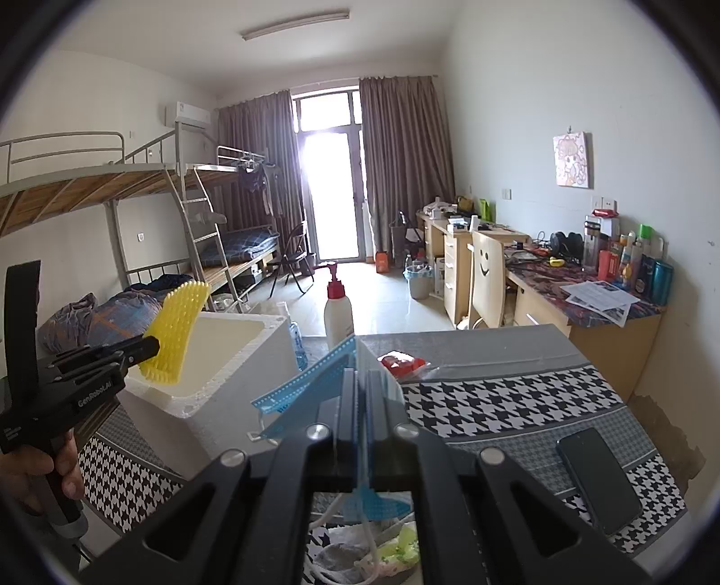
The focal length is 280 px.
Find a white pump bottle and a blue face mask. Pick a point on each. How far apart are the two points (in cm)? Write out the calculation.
White pump bottle: pixel (339, 310), depth ≈ 39.3 cm
Blue face mask: pixel (306, 391), depth ≈ 15.1 cm
Difference in the image plane ≈ 4.4 cm
Depth difference = 39.3 − 15.1 = 24.2 cm
Straight-line distance = √(difference in the image plane² + depth difference²) = √(4.4² + 24.2²) = 24.6 cm
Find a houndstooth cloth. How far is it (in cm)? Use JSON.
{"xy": [509, 405], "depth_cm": 34.6}
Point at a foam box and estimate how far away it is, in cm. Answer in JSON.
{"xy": [224, 396], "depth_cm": 20.4}
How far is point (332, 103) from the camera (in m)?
3.148
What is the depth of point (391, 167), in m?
3.338
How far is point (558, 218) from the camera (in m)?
1.230
